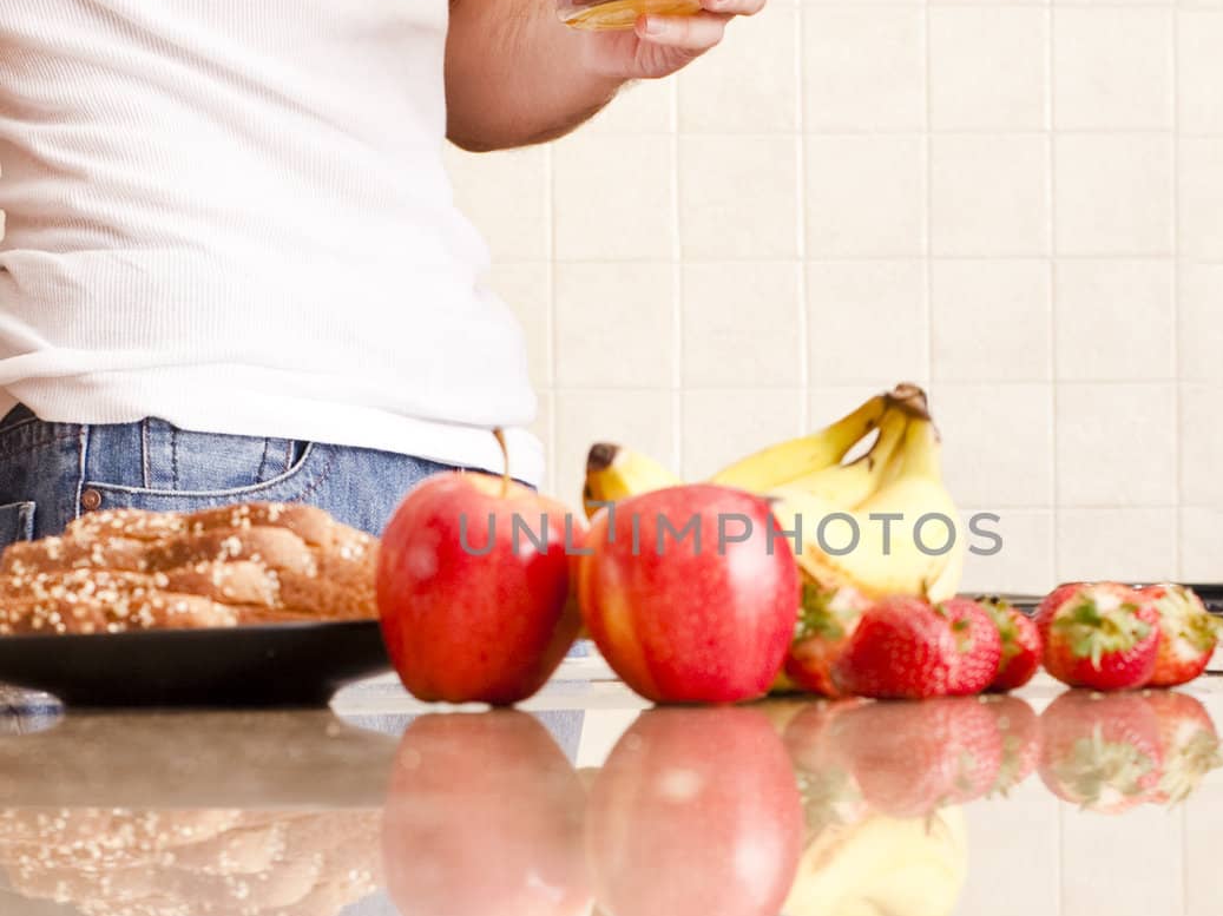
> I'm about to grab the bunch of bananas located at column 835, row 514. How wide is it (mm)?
149 millimetres
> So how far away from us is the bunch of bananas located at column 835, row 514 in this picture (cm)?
116.0 centimetres
